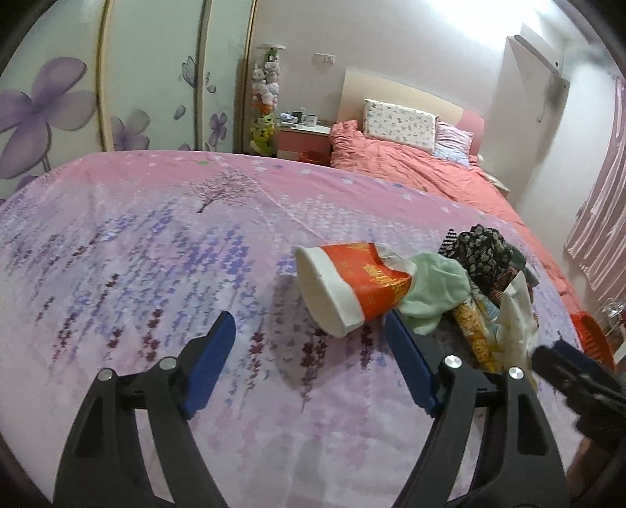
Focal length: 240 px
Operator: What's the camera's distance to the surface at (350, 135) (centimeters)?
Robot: Close to 161.1 centimeters.
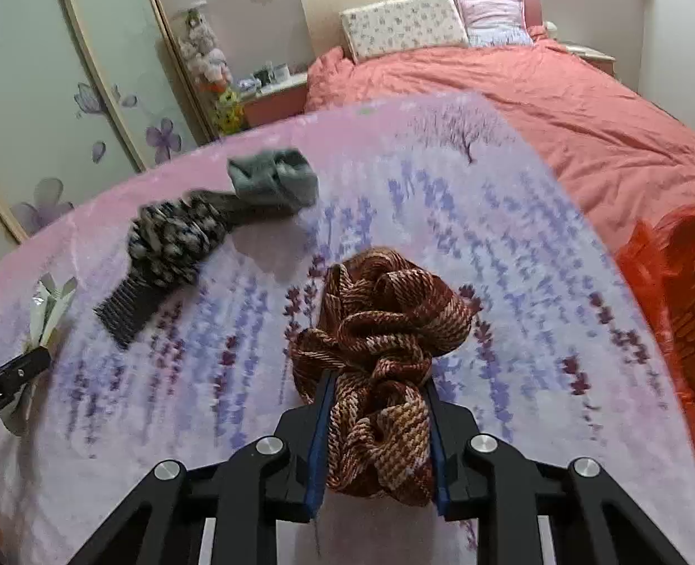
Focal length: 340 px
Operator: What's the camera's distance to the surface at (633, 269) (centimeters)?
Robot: Close to 15.2 centimeters.
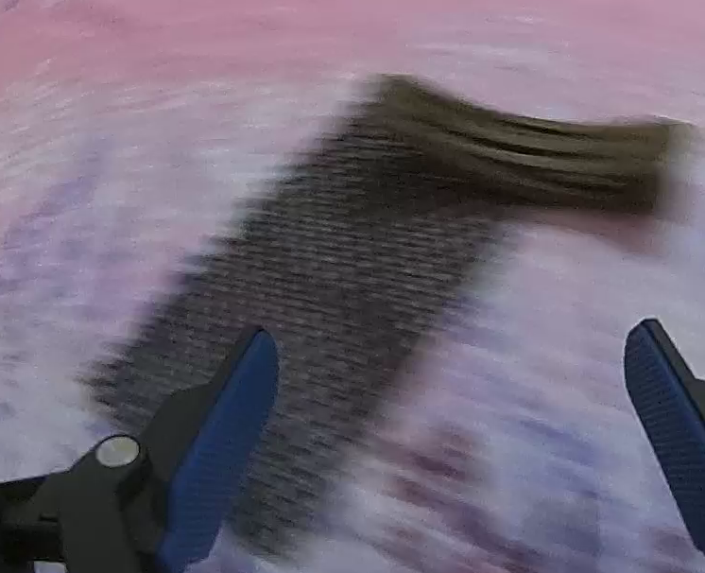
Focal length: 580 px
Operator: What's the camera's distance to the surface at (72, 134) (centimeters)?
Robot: Close to 21.7 centimeters.
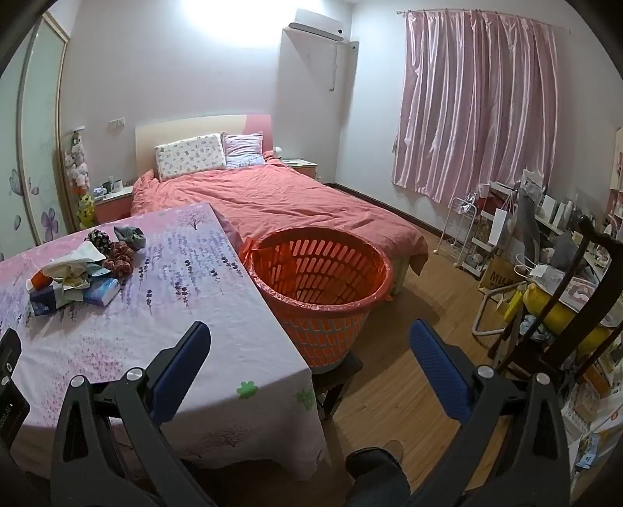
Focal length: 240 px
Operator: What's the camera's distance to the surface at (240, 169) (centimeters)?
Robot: Close to 209.3 centimeters.
